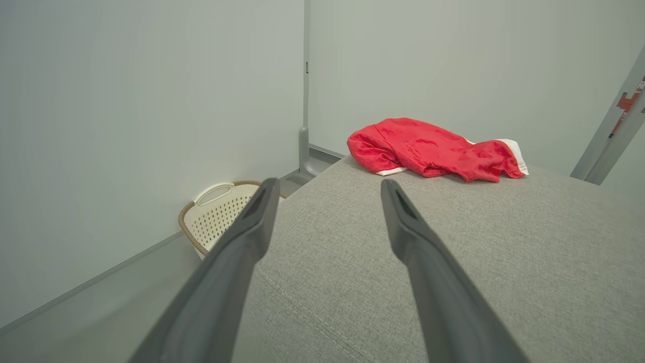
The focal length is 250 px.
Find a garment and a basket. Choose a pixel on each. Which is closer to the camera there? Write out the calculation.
Garment: pixel (428, 148), depth ~ 45.0 cm
Basket: pixel (216, 214), depth ~ 69.7 cm
Depths: 45.0 < 69.7
Closer: garment
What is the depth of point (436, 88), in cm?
78.7
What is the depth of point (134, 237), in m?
0.558
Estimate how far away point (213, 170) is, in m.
0.654
